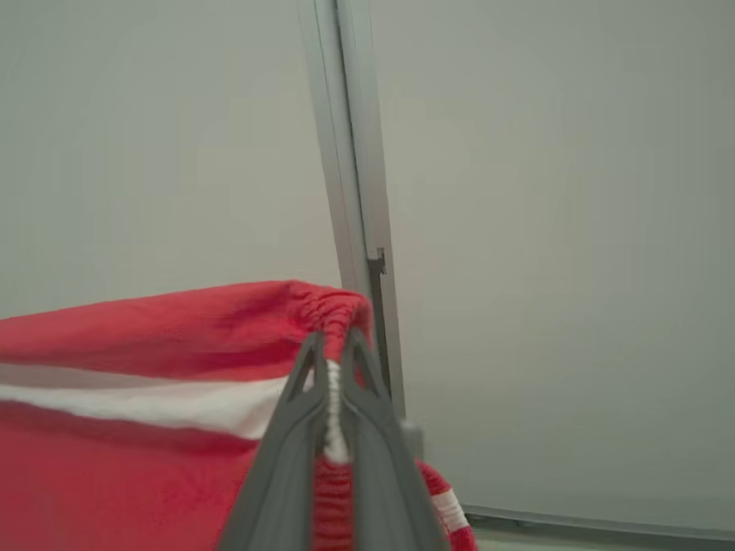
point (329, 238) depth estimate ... 20 inches.
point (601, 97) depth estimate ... 16 inches.
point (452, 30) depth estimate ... 16 inches.
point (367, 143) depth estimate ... 18 inches.
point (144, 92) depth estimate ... 19 inches.
